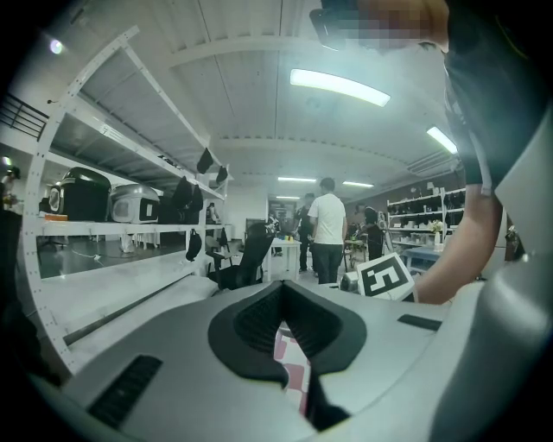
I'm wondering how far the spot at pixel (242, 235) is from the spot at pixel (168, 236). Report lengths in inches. I'd say 114.4 inches.
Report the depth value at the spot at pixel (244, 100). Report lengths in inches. Somewhere near 61.5 inches.
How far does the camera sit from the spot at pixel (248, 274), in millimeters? Roughly 1284 millimeters.
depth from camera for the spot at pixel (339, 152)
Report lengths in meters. That's 2.769 meters.
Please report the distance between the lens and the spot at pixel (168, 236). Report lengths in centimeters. About 302.0 centimeters from the camera.
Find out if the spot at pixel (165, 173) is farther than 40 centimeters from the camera Yes
